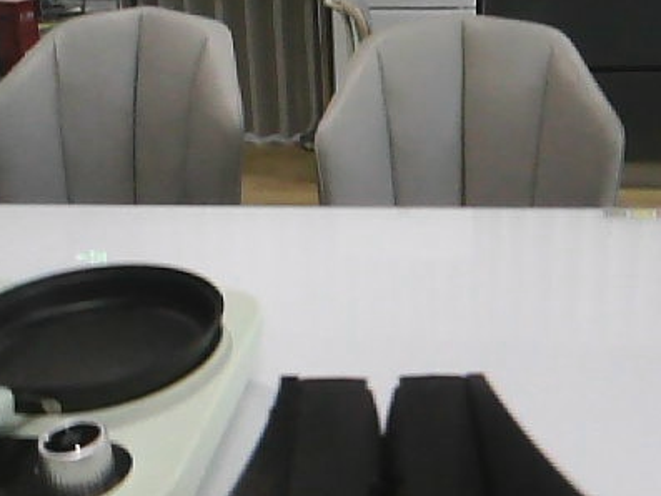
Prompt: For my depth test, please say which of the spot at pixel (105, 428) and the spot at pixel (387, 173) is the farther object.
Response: The spot at pixel (387, 173)

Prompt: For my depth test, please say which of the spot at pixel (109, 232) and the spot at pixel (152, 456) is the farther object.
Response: The spot at pixel (109, 232)

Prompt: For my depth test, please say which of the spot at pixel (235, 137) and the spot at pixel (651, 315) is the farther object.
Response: The spot at pixel (235, 137)

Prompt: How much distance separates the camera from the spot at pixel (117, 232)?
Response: 89.8cm

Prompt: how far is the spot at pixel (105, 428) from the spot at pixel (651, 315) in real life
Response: 45.7cm

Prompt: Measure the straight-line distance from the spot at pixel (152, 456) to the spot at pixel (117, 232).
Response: 50.6cm

